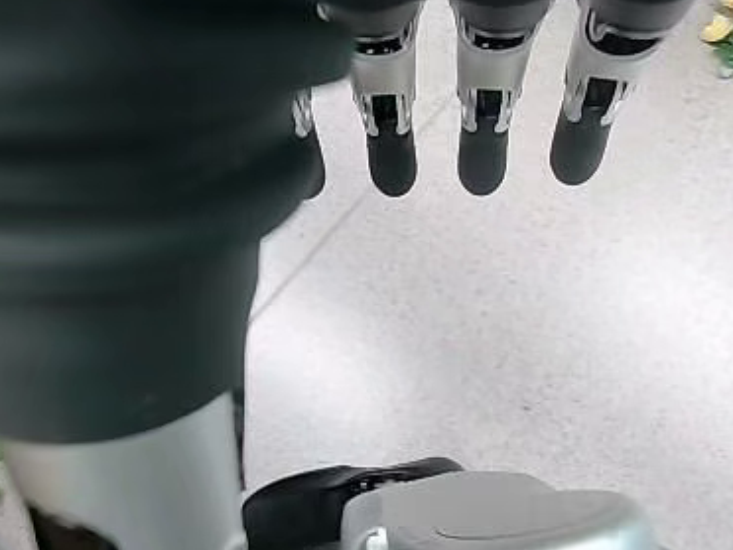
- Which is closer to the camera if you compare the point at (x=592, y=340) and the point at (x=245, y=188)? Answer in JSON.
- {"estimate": "point at (x=245, y=188)"}
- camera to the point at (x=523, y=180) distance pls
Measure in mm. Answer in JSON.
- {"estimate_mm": 593}
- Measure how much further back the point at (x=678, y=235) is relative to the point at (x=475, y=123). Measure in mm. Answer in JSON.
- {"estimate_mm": 369}
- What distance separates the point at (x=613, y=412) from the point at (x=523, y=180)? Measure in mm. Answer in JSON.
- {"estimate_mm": 231}
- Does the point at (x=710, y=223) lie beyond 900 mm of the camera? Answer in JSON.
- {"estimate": false}
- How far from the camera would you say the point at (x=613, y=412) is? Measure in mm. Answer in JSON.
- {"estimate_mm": 517}
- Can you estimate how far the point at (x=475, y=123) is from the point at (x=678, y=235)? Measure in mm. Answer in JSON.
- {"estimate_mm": 446}
